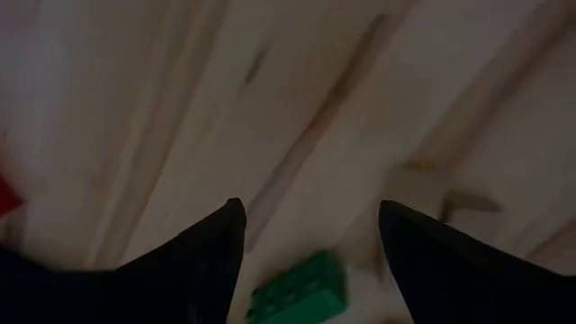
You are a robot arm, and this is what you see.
the spot at (256, 120) distance to camera: 15cm
distance the spot at (155, 51) to the spot at (256, 120): 6cm
the spot at (155, 51) camera range: 14cm
